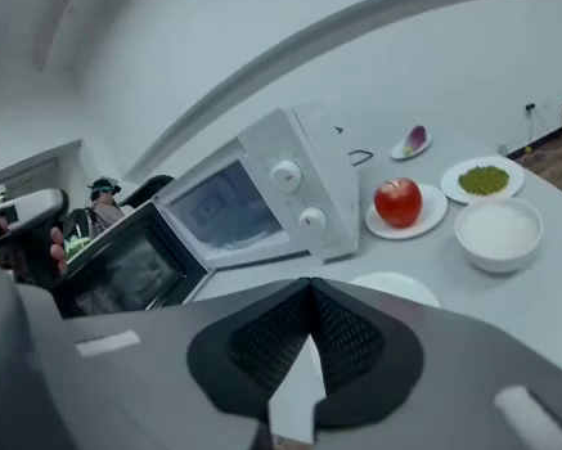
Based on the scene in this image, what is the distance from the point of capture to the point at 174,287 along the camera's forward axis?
47.7 cm

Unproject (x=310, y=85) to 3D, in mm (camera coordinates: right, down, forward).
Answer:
(170, -925, 1071)

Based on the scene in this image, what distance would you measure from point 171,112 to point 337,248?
5.506 feet

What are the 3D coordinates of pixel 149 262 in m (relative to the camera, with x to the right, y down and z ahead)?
(-0.314, 0.099, 0.444)

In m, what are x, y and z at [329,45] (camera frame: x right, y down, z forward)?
(0.270, -1.134, 0.880)

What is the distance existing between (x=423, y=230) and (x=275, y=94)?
52.59 inches

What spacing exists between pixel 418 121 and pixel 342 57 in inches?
26.92

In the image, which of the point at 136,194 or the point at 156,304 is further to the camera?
the point at 136,194

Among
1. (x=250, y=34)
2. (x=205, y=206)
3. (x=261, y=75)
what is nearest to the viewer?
(x=205, y=206)

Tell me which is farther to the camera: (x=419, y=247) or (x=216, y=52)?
(x=216, y=52)

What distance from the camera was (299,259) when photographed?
1.313 feet

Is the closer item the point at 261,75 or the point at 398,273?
the point at 398,273

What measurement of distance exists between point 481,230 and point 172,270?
1.993 feet

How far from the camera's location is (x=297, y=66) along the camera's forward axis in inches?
40.08

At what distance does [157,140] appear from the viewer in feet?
5.059

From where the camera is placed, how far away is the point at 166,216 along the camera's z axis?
1.539 ft

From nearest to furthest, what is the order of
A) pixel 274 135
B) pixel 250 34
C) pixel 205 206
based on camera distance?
pixel 274 135 → pixel 205 206 → pixel 250 34

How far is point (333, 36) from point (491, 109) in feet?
4.160

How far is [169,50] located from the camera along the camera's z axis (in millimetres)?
1032

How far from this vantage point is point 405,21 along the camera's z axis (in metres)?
0.624

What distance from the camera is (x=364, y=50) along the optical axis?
32.79 inches

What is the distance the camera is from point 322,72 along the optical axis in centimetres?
99.9

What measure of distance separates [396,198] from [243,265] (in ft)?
1.275
